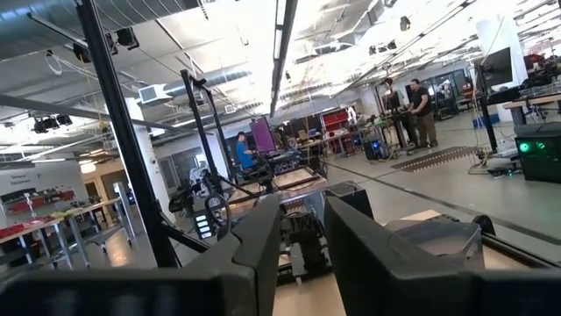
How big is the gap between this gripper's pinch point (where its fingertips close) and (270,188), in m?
1.918

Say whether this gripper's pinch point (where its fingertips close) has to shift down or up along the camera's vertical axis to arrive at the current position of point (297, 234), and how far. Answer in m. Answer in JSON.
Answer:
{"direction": "down", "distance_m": 0.178}

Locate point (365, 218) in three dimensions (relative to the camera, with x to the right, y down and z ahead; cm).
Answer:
(2.5, 1.8, 8.1)

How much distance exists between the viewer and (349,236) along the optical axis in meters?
0.079

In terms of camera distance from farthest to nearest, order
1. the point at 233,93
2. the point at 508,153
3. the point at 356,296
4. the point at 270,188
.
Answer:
the point at 233,93 → the point at 508,153 → the point at 270,188 → the point at 356,296

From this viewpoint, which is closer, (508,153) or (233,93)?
(508,153)

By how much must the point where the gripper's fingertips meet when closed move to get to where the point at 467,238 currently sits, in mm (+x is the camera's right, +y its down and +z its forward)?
(394, 159, 494)

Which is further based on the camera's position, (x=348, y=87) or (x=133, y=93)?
(x=348, y=87)

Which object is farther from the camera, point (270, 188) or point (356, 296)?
point (270, 188)

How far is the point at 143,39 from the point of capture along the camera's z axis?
3.552 metres

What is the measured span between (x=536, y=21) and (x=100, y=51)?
5479 millimetres

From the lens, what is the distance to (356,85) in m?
5.692

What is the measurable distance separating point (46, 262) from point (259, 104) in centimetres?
404.7

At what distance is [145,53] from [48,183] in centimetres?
299.4

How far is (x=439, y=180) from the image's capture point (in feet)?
12.459

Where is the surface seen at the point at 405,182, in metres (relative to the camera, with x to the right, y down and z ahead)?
(1.843, 0.390, 4.130)

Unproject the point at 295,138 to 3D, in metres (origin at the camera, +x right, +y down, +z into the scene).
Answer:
(0.335, -0.345, 5.743)

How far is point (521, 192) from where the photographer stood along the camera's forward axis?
271.0 cm

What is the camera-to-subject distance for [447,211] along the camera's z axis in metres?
2.786

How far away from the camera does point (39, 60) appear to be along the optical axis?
327.1 centimetres

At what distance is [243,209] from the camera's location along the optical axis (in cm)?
195.9

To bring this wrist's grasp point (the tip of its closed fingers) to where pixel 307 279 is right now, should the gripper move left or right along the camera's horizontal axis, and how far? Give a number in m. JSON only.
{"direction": "right", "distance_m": 0.058}

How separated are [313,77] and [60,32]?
413.1 cm

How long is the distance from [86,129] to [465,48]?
7242 mm

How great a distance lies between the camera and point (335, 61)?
5531 mm

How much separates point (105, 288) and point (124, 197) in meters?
5.914

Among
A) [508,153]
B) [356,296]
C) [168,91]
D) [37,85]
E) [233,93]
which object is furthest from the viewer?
[233,93]
